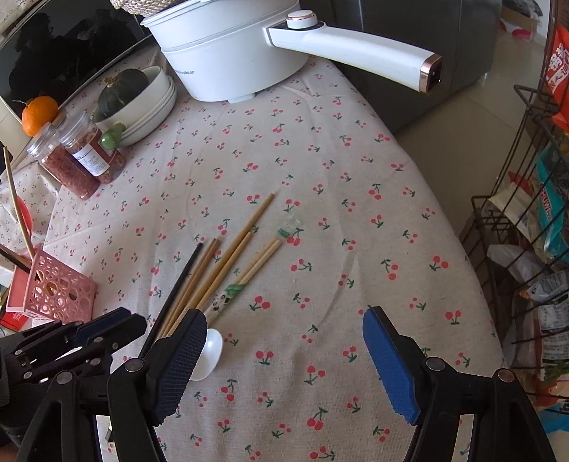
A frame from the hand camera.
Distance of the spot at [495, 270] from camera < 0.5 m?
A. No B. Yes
B.
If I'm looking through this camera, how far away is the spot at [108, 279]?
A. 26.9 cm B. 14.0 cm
A.
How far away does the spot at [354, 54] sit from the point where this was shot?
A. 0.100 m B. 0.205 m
B.
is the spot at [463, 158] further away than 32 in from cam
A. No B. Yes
A.
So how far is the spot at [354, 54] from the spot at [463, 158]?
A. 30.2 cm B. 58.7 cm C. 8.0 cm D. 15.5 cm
B.
